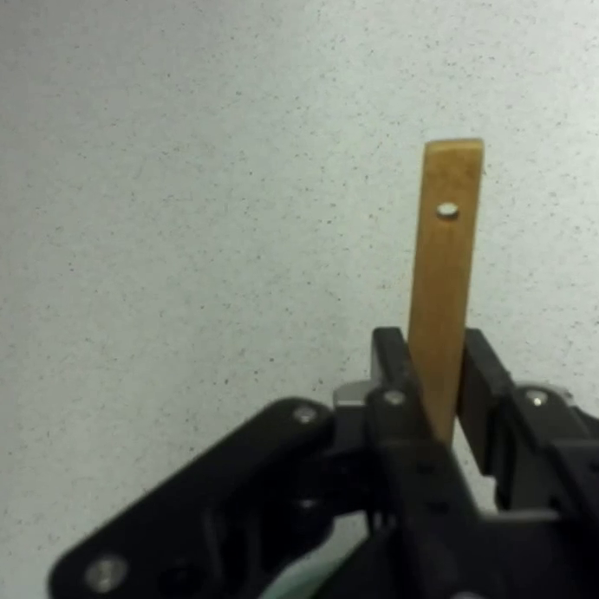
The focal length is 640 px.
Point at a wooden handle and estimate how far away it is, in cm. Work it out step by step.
Location: (449, 179)
Opposite edges: (412, 286), (468, 292)
Apparent size = sqrt((468 - 412)^2 + (292 - 286)^2) = 56 px
True size ≈ 1.3 cm
Distance = focal length * true size / apparent size = 640 * 1.3 / 56 = 14.9 cm
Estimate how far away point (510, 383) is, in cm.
13.6
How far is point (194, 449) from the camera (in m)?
0.354
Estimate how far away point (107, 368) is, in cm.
38.2
